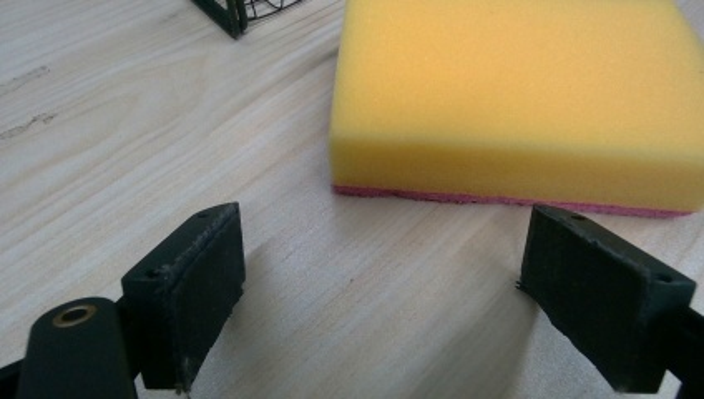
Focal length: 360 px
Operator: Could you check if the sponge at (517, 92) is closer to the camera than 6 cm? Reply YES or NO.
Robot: NO
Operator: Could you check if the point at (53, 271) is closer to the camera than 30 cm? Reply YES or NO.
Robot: YES
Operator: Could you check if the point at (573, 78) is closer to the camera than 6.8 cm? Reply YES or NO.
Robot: NO
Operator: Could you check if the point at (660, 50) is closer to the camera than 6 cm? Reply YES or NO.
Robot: NO
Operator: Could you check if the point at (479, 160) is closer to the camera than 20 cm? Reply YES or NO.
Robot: YES
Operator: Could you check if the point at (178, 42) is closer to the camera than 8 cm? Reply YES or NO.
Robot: NO
